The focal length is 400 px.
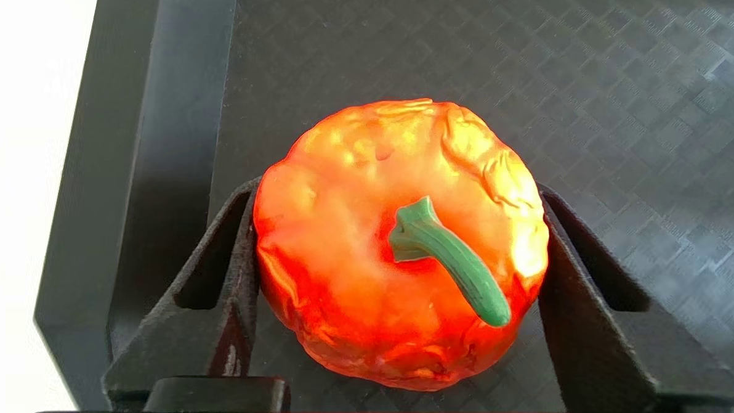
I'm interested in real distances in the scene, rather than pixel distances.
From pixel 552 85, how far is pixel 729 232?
0.08m

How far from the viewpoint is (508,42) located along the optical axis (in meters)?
0.15

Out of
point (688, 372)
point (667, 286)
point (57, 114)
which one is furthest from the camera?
point (57, 114)

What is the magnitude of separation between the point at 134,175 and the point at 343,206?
0.08 m

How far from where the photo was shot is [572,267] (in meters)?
0.08

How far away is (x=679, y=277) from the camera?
0.433 ft

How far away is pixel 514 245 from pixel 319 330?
0.143 feet

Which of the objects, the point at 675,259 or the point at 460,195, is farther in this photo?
the point at 675,259

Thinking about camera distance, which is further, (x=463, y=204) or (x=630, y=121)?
(x=630, y=121)

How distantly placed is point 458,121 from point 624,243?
0.285ft

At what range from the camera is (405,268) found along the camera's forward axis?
0.08 meters

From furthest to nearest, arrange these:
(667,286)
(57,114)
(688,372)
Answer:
(57,114), (667,286), (688,372)

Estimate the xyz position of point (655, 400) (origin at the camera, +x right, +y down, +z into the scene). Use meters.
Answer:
(0.045, 0.030, 0.063)

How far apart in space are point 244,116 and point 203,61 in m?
0.03

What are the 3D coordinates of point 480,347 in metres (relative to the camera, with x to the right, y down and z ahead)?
(0.023, 0.029, 0.082)

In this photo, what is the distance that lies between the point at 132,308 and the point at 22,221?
0.404 ft

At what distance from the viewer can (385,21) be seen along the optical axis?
160mm

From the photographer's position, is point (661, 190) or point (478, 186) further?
point (661, 190)

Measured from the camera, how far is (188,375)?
63 mm

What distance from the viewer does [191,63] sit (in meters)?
0.15

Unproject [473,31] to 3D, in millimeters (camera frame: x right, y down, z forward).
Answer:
(42, -68, 155)

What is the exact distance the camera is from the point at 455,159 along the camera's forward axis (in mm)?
85

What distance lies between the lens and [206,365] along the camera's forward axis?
0.212 ft
